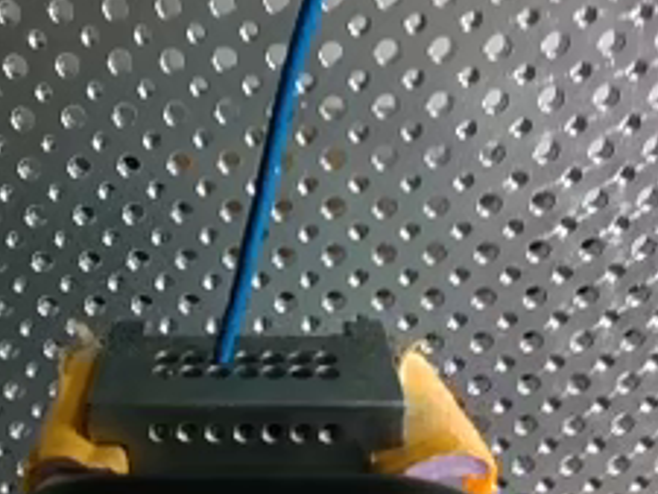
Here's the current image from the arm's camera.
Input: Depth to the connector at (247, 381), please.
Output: The camera is 127 mm from the connector at (247, 381).
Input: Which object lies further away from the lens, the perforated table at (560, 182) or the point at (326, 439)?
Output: My answer is the perforated table at (560, 182).
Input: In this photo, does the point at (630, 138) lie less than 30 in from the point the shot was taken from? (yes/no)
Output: Yes.
